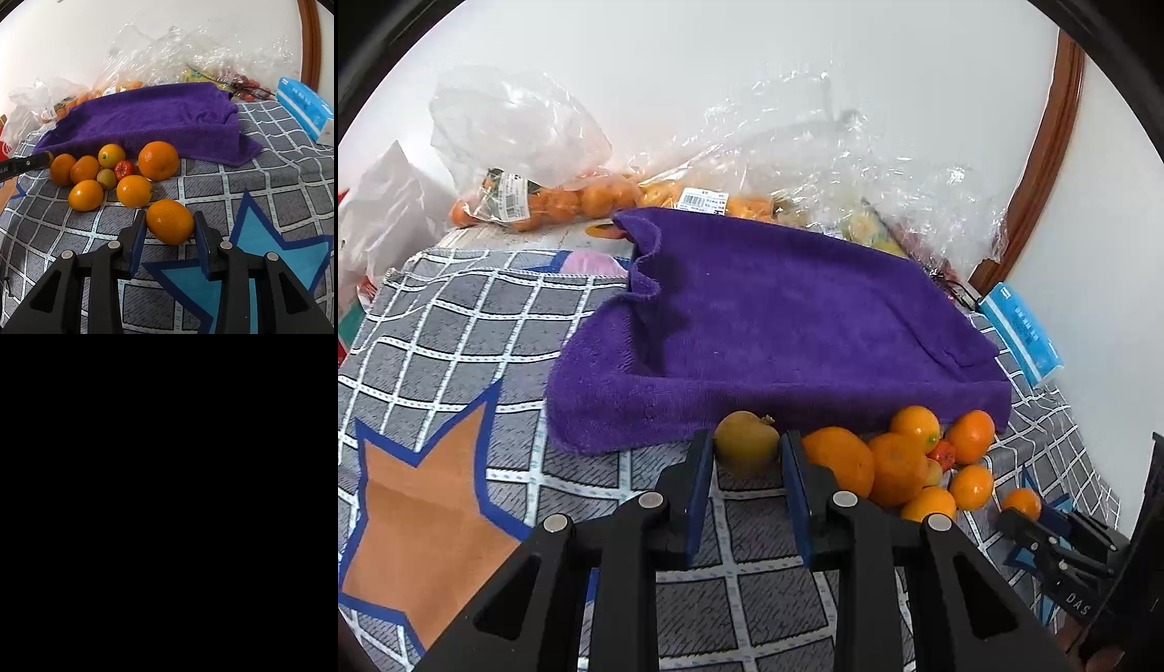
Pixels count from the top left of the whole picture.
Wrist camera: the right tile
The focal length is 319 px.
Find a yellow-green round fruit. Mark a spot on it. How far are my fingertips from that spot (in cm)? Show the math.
Where the fingertips would meet: pixel (744, 442), depth ≈ 13.1 cm
Yellow-green round fruit: pixel (746, 445), depth ≈ 11.4 cm
Forward = object depth - fingertip depth = 11.4 - 13.1 = -1.7 cm
Right of the fingertips ≈ 0.0 cm
Down from the fingertips ≈ -0.3 cm
Straight-line distance = sqrt(forward^2 + right^2 + down^2) = sqrt((-1.7)^2 + 0.0^2 + (-0.3)^2) = 1.7 cm
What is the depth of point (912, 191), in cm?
32.7
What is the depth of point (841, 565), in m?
0.06
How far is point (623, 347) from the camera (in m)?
0.14
